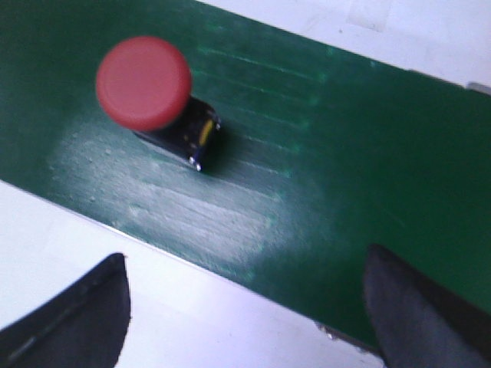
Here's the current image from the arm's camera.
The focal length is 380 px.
The camera sees the red button at (143, 74) at a depth of 146 mm.
The real width of the red button at (143, 74) is roughly 37 mm.
